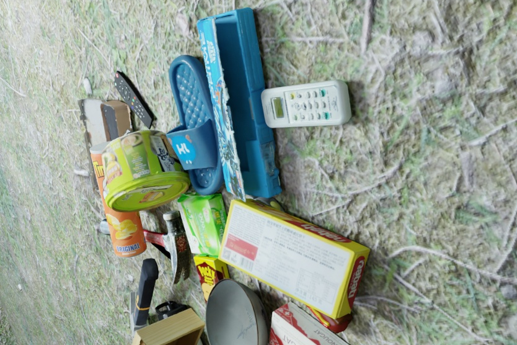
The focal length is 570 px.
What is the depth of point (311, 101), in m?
0.670
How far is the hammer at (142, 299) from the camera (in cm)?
117.1
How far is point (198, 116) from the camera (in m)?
0.825
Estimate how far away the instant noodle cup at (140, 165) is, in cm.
94.9
